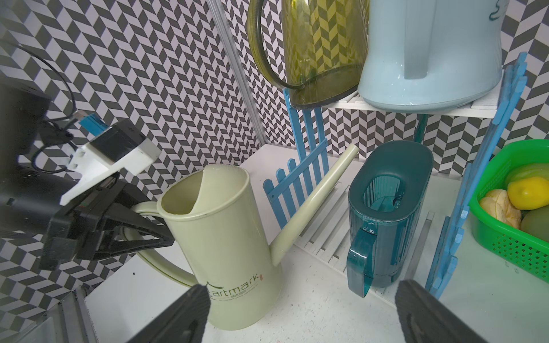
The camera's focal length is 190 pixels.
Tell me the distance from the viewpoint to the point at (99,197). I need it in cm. approx. 21.7 cm
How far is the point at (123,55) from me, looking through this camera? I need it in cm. approx. 48.7 cm
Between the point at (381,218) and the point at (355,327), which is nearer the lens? the point at (381,218)
